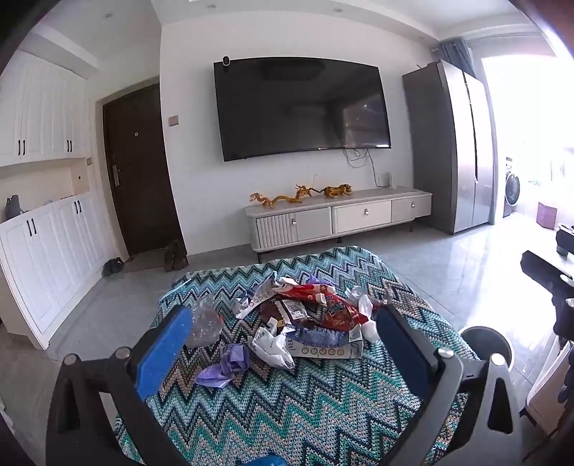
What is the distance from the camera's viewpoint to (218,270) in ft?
2.075

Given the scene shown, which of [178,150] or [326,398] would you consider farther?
[178,150]

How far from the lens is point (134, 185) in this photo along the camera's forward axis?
2.028m

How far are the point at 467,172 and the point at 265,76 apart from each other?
205.4 centimetres

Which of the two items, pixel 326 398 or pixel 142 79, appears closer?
pixel 326 398

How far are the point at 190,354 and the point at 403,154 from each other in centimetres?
246.6

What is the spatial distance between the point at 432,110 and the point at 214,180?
216.2cm

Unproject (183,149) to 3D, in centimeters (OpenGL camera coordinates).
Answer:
(-81.5, 74.5, -154.4)

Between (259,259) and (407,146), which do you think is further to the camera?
(407,146)

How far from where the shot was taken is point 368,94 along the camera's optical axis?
1.631 metres

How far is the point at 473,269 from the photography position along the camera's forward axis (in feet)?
3.833

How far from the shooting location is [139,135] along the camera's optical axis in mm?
1863

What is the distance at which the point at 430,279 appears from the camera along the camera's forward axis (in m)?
1.190

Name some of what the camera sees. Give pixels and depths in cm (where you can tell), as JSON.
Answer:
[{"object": "fridge", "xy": [456, 147], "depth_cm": 139.8}, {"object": "TV cabinet", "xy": [337, 215], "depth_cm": 171.2}, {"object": "crumpled purple bag", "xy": [226, 366], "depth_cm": 29.1}, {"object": "round bin", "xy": [484, 344]}, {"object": "teal zigzag cloth", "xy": [287, 405], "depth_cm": 24.1}]

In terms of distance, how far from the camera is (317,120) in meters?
1.647

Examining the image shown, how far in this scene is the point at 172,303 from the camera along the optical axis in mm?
491

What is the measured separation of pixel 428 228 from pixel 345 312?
216.7 centimetres

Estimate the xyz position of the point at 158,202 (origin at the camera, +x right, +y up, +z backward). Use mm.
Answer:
(-1404, 433, -2144)
